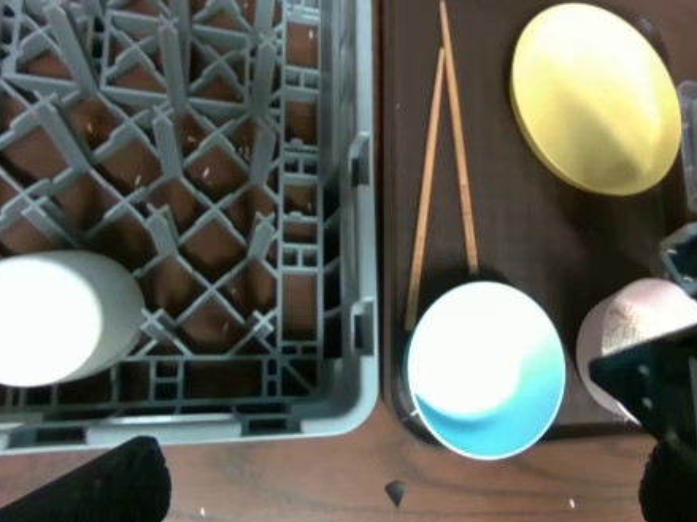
the white cup @ (x=43, y=318) offset left or right of the jaws: Left: 153 millimetres.
fingertips → the light blue bowl @ (x=485, y=354): 305 millimetres.
lens-to-white cup @ (x=43, y=318) distance: 221 millimetres.
